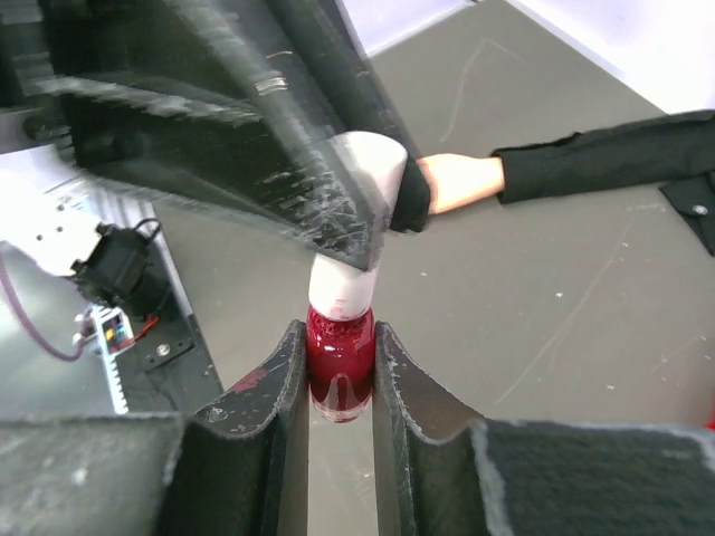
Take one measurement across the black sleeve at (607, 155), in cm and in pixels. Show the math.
Real size ≈ 7.6 cm
Edge pixels: (603, 129), (612, 187)
Size in pixels = sqrt((612 - 603)^2 + (187 - 129)^2) = 59 px
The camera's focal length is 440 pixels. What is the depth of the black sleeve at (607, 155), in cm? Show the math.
Depth = focal length * real size / size in pixels = 440 * 7.6 / 59 = 56.7 cm
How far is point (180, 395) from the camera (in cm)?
53.2
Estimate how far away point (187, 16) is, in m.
0.085
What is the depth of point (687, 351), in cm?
46.3
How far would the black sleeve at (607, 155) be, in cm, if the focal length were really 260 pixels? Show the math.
Depth = focal length * real size / size in pixels = 260 * 7.6 / 59 = 33.5 cm
